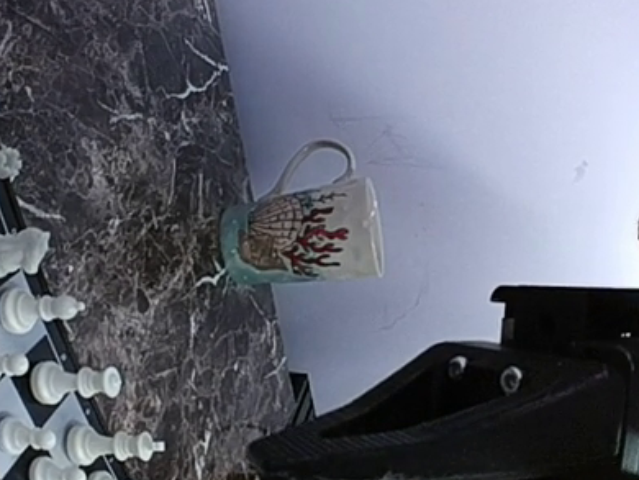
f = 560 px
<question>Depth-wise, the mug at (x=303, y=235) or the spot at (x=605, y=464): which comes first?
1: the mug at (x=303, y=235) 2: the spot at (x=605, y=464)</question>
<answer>2</answer>
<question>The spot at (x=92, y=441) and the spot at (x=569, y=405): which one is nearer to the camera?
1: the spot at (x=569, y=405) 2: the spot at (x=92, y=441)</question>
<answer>1</answer>
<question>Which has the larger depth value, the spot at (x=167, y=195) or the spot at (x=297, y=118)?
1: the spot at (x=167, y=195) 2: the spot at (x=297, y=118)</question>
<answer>2</answer>
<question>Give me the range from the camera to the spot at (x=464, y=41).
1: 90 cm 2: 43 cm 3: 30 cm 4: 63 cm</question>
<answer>4</answer>
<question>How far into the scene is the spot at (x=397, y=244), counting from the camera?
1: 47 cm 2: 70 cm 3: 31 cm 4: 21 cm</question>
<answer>2</answer>
